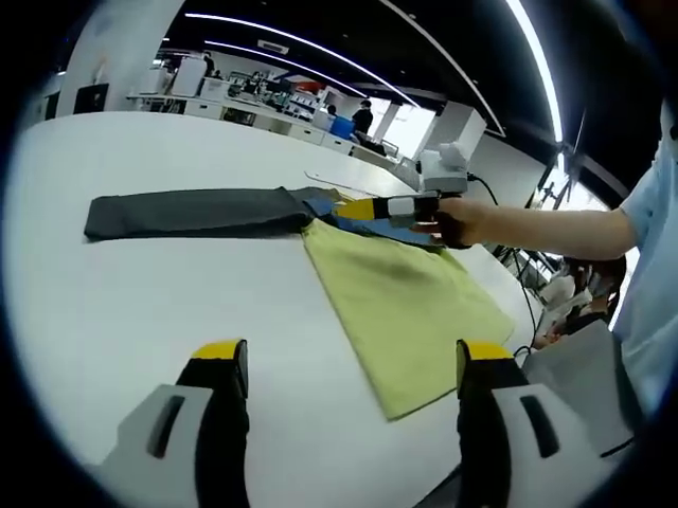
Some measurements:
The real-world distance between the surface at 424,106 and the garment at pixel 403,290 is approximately 253.1 inches.
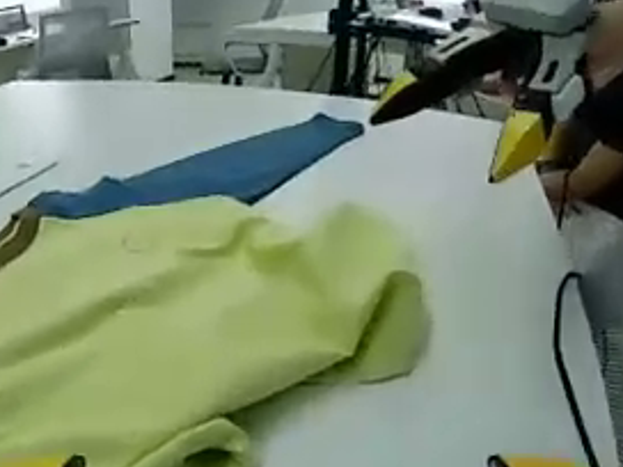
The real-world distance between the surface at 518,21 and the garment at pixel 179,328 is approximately 12.1 inches.
